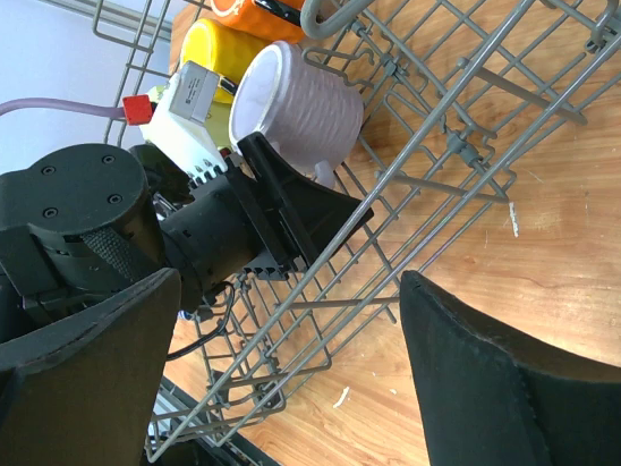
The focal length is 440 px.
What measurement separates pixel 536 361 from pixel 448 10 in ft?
1.177

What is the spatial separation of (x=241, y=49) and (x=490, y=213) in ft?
1.003

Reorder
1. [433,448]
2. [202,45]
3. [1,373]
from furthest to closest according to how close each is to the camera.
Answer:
[202,45] > [433,448] > [1,373]

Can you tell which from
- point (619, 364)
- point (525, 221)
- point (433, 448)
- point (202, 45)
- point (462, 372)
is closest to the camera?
point (462, 372)

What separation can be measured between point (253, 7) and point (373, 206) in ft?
0.735

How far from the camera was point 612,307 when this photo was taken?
0.274 metres

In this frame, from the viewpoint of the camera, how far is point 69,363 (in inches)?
3.18

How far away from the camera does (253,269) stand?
328mm

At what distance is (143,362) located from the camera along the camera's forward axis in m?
0.117

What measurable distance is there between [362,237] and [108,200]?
0.282 metres

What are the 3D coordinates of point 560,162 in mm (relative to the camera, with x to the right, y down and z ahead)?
(172, -48, 301)

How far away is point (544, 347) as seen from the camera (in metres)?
0.085

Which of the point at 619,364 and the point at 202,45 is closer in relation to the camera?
the point at 619,364

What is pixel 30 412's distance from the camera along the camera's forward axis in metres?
0.070

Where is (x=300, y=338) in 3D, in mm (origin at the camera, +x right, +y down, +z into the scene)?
(-11, 120, 505)

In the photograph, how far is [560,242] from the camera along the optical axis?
0.980ft

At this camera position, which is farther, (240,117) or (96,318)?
(240,117)

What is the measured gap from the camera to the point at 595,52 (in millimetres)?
254

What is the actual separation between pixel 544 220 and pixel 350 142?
0.539ft

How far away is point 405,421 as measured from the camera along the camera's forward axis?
391 mm

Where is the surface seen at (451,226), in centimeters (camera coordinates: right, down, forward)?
(11.7, -0.6, 36.5)

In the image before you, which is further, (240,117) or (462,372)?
(240,117)

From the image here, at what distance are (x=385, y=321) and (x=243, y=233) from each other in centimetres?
18.6
